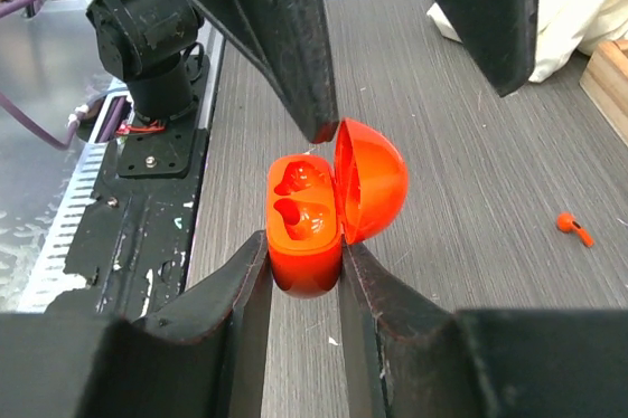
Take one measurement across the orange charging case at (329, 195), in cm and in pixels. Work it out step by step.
Real size ≈ 4.5 cm
Opposite edges: (271, 260), (383, 136)
Size in the image = √((383 - 271)² + (260 - 136)²) = 167 px
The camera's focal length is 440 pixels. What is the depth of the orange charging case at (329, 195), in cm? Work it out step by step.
Distance from the camera = focal length · real size / size in the image = 440 · 4.5 / 167 = 11.9 cm
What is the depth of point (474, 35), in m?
0.145
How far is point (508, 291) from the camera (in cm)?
33.4
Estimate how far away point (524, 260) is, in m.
0.351
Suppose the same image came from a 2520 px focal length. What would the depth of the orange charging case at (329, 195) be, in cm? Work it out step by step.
Distance from the camera = focal length · real size / size in the image = 2520 · 4.5 / 167 = 67.9 cm
